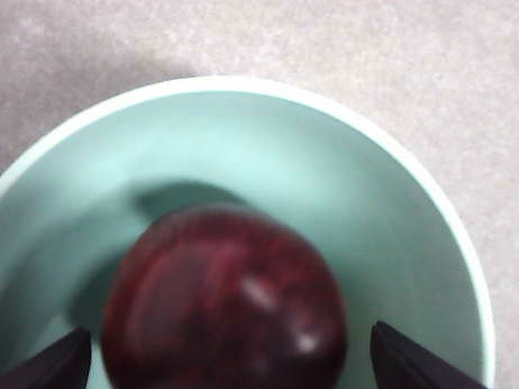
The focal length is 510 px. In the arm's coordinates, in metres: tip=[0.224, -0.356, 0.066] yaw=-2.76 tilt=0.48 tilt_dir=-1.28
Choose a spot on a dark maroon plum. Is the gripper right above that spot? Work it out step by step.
Dark maroon plum: at (225, 285)
Going straight down, the gripper lands at: (237, 339)
Gap right in the picture: about -0.003 m
Gap up in the picture: about 0.013 m
Picture right, in the arm's axes = (cos(yaw), sin(yaw)) = (cos(-2.76), sin(-2.76)) = (-0.928, -0.372)
Picture up, in the arm's axes = (-sin(yaw), cos(yaw)) = (0.372, -0.928)
Move = gap right * picture right + gap up * picture up = -0.003 * (-0.928, -0.372) + 0.013 * (0.372, -0.928) = (0.008, -0.011) m
Goal = tip + move = (0.224, -0.356) + (0.008, -0.011) = (0.232, -0.367) m
Distance to move = sqrt(0.008^2 + (-0.011)^2) = 0.014 m
Lined up (within 0.02 m)? 0.014 < 0.02, so yes
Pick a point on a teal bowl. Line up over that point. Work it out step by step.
Teal bowl: at (202, 87)
Going straight down, the gripper lands at: (237, 339)
Gap right in the picture: about -0.008 m
Gap up in the picture: about 0.056 m
Picture right, in the arm's axes = (cos(yaw), sin(yaw)) = (cos(-2.76), sin(-2.76)) = (-0.928, -0.372)
Picture up, in the arm's axes = (-sin(yaw), cos(yaw)) = (0.372, -0.928)
Move = gap right * picture right + gap up * picture up = -0.008 * (-0.928, -0.372) + 0.056 * (0.372, -0.928) = (0.028, -0.049) m
Goal = tip + move = (0.224, -0.356) + (0.028, -0.049) = (0.252, -0.405) m
Distance to move = sqrt(0.028^2 + (-0.049)^2) = 0.056 m
Lined up already (within 0.02 m)? 0.056 >= 0.02, so no
